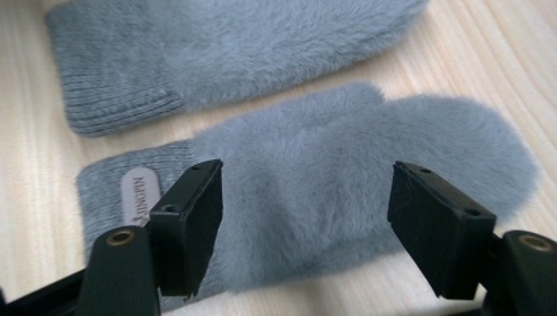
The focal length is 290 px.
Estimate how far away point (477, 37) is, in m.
0.200
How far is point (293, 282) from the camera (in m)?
0.156
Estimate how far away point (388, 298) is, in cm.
15.5
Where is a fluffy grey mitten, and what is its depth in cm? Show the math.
Pixel: (308, 152)
Edge pixels: (280, 104), (331, 271)
Span in the image = sqrt((331 - 280)^2 + (271 - 104)^2) = 175 px
Actual span: about 9.3 cm
Distance = focal length * actual span / span in the image = 290 * 9.3 / 175 = 15.4 cm
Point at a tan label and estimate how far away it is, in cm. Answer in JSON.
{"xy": [139, 188], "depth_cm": 13.5}
